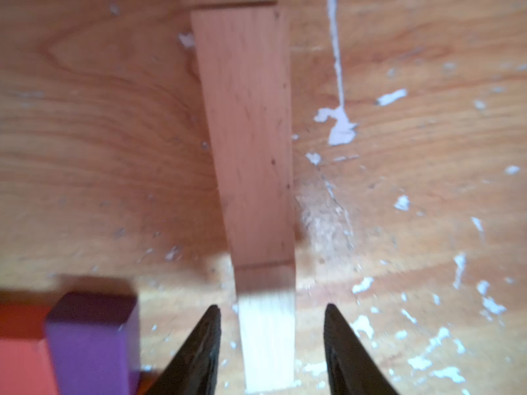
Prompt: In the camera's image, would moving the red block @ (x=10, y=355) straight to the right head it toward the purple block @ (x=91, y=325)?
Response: yes

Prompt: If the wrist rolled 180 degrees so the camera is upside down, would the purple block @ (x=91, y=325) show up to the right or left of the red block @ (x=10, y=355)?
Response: left

